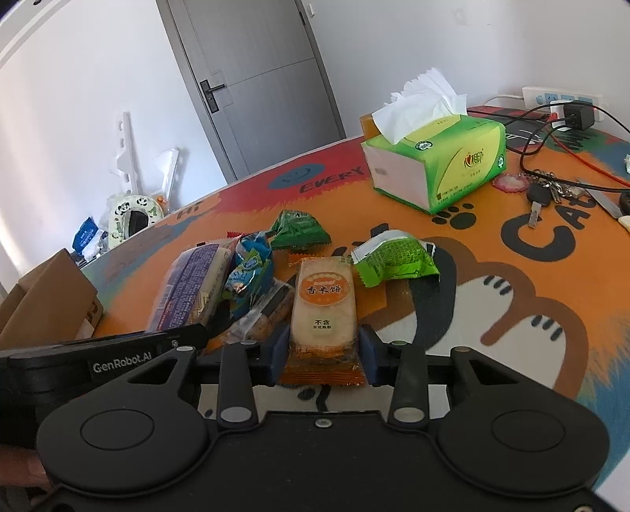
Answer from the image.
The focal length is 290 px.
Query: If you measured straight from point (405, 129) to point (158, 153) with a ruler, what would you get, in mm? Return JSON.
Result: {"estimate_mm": 1850}
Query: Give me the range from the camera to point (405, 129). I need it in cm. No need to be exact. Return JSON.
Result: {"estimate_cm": 25}
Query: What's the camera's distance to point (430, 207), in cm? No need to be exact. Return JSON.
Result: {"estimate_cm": 24}
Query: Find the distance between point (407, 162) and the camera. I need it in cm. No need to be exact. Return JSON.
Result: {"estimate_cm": 24}
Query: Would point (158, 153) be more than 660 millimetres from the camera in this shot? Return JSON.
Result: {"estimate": true}
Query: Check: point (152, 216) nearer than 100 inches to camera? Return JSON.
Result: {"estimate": true}
